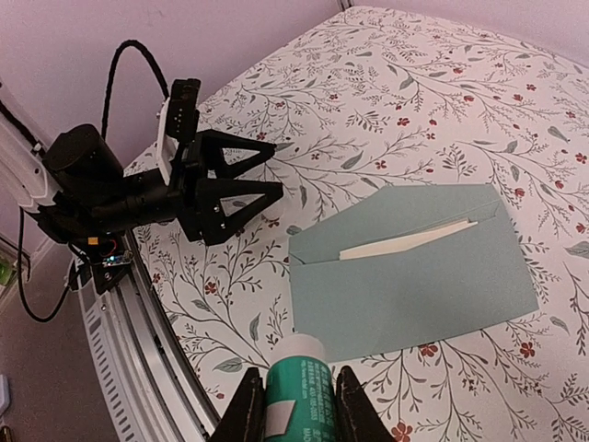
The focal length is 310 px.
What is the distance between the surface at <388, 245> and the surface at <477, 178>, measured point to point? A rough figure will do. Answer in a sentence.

In the real scene, the surface at <388, 245> and the surface at <477, 178> are separated by 0.13m, point to point.

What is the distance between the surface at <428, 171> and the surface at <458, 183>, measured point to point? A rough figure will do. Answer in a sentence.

In the real scene, the surface at <428, 171> and the surface at <458, 183> are separated by 0.04m, point to point.

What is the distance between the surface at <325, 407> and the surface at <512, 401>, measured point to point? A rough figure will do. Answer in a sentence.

In the real scene, the surface at <325, 407> and the surface at <512, 401> are separated by 0.22m, point to point.

